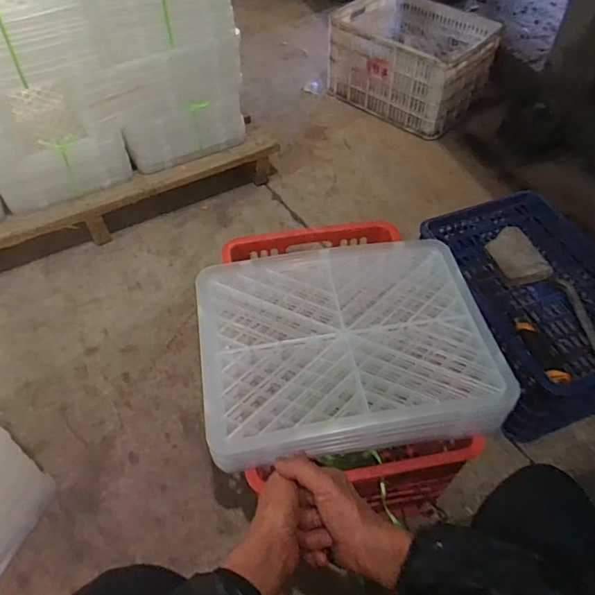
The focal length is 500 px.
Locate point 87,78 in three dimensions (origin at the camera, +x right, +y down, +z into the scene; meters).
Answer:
(-0.460, -0.478, 1.097)

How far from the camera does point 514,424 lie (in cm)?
100.4

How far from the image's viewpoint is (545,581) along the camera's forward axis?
1.325ft

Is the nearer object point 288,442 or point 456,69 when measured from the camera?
point 288,442

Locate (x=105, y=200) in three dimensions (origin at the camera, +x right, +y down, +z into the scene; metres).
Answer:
(-0.483, -0.245, 1.260)

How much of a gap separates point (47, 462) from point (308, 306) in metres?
0.607

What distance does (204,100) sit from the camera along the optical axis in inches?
48.27

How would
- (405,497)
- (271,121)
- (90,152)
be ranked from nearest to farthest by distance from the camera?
(405,497), (90,152), (271,121)

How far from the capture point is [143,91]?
1.159 meters

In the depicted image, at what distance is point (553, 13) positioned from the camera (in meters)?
1.601

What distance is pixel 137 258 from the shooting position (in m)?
1.299

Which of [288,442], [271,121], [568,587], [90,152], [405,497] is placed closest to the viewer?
[568,587]

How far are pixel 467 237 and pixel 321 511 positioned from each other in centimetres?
80.1

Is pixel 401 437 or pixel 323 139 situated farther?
pixel 323 139

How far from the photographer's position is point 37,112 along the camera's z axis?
127.0 cm

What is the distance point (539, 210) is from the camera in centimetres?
115.1

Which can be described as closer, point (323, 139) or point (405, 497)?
point (405, 497)

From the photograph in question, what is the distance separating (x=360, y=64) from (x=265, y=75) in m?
0.361

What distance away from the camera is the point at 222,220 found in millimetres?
1377

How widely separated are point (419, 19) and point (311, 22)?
53.5cm

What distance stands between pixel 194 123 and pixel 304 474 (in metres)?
1.005

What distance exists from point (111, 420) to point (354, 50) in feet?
4.258

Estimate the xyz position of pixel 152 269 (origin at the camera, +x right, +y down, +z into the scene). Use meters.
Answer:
(-0.369, -0.071, 1.274)
